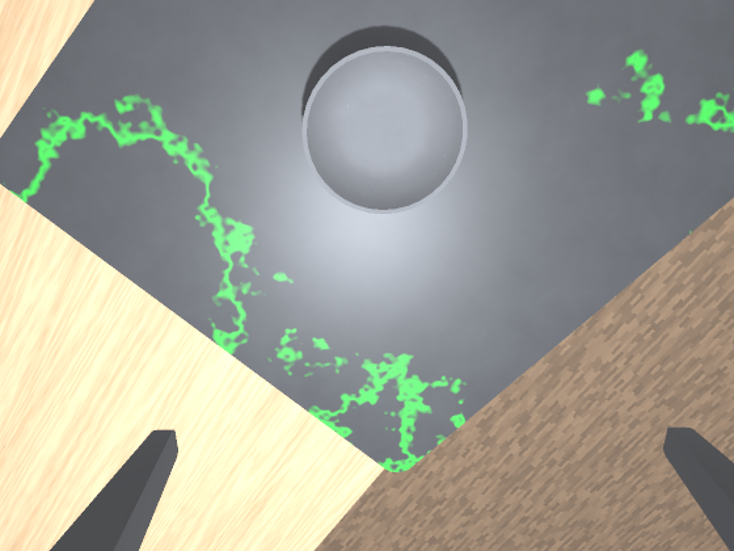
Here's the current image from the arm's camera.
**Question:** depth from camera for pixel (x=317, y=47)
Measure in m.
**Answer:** approx. 0.368 m

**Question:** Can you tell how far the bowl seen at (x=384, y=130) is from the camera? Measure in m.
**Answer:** approx. 0.386 m

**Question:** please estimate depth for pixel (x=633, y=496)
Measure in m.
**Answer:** approx. 1.616 m

